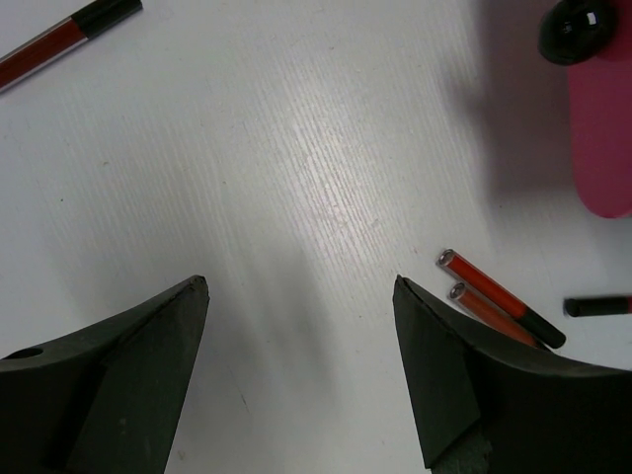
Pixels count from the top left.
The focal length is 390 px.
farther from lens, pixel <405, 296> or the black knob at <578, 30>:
The black knob at <578, 30>
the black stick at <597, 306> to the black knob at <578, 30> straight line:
18.8 cm
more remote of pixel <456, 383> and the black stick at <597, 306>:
The black stick at <597, 306>
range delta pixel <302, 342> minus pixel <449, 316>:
15.0 cm
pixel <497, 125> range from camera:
26.2 cm
